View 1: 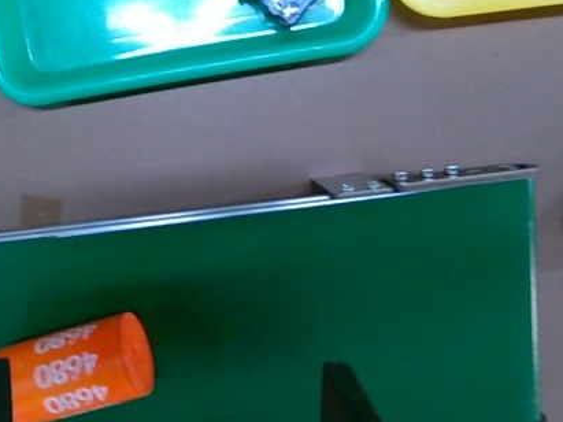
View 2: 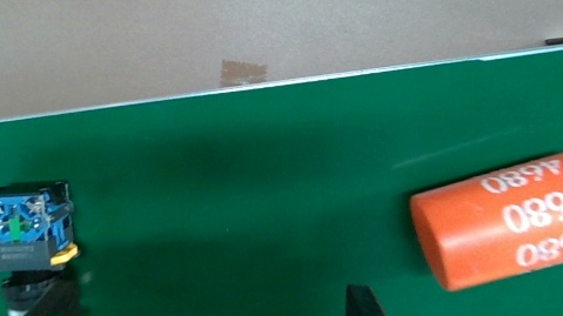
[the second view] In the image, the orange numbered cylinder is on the right.
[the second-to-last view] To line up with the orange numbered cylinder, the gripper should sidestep left.
